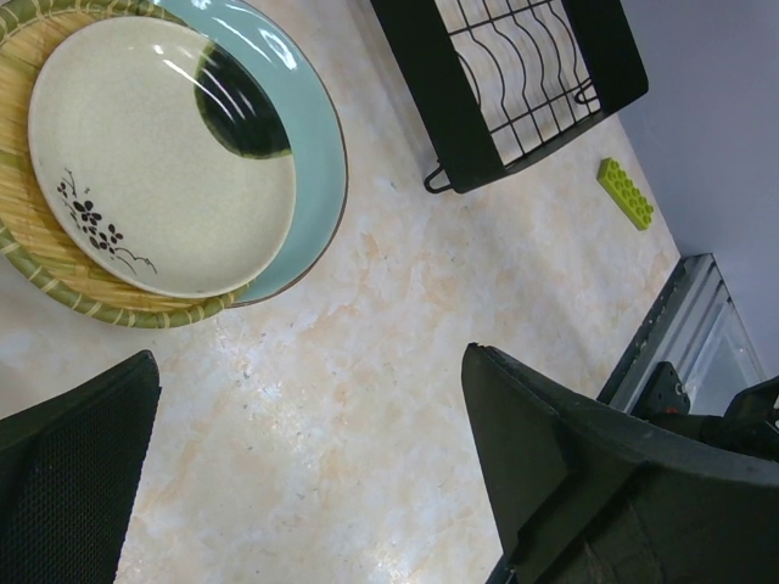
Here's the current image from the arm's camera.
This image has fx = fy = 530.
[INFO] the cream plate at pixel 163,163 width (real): 15.0 centimetres
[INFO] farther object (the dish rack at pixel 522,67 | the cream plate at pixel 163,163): The dish rack
